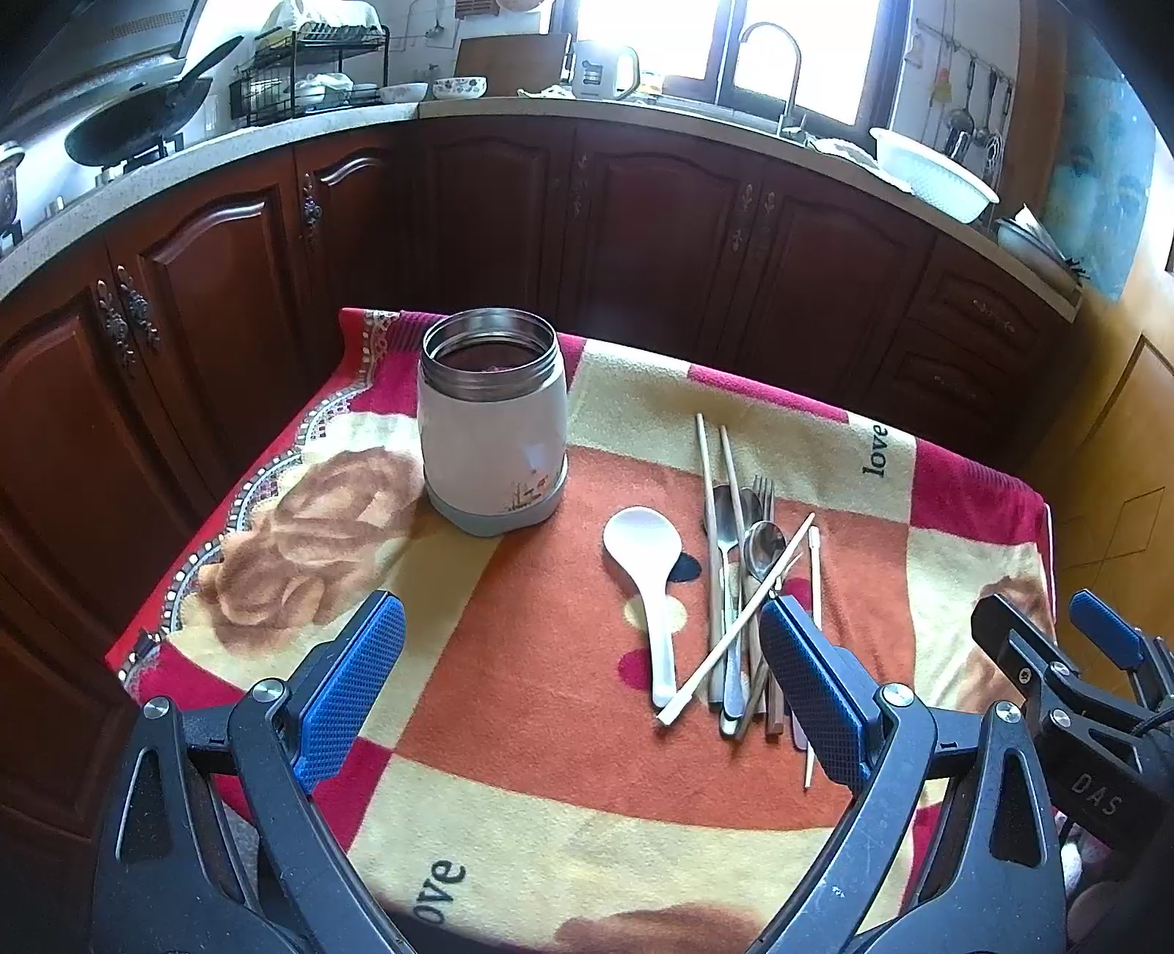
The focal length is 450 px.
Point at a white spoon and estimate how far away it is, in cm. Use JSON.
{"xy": [645, 565], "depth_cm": 30.1}
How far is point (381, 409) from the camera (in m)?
0.392
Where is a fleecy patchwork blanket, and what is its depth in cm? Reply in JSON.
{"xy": [559, 732], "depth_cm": 22.7}
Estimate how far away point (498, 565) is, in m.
0.300
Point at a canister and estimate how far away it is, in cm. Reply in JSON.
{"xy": [494, 420], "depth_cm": 24.9}
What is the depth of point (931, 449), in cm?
36.0
